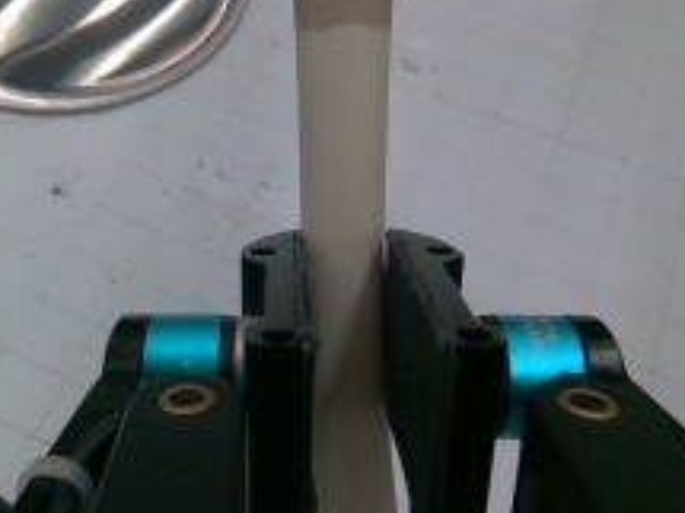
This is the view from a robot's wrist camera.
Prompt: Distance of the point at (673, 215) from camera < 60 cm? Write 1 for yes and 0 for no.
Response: 1

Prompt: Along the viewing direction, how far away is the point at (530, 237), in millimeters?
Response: 249 mm.

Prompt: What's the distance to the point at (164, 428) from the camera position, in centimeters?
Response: 6.4 cm.

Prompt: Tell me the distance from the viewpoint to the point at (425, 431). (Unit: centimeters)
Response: 8.4 cm.

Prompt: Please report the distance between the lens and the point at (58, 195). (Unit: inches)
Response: 9.5 in.

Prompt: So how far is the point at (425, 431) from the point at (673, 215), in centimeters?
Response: 20.8 cm.

